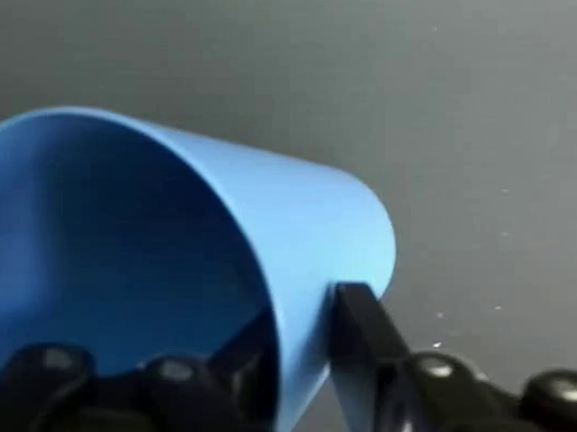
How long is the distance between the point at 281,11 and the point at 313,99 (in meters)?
0.033

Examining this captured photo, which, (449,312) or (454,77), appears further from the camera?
(449,312)

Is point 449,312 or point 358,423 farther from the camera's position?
point 449,312

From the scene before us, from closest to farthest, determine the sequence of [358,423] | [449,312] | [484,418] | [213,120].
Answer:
[484,418] → [358,423] → [213,120] → [449,312]

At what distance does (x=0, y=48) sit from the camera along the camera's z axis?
0.258 metres

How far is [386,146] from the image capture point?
0.304 meters

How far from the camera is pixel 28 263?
0.628ft

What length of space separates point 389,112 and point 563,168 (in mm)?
74

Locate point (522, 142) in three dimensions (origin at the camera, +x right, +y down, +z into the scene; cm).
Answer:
(8.6, -2.7, 31.7)

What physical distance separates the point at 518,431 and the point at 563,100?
0.757ft

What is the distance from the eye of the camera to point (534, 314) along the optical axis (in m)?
0.341

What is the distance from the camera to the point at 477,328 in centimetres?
33.7

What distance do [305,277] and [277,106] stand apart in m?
0.140

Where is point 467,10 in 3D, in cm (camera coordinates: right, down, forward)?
(6.2, -7.2, 29.6)

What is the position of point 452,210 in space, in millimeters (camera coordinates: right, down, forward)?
(62, -2, 318)

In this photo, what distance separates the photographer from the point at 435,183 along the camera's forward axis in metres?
0.313

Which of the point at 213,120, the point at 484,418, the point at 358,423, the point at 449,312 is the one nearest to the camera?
the point at 484,418

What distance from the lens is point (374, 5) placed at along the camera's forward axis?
0.287 m

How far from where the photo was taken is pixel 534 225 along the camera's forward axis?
328 millimetres

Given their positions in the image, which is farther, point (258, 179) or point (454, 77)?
point (454, 77)

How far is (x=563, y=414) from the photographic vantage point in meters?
0.122

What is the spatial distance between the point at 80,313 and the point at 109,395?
0.095 m
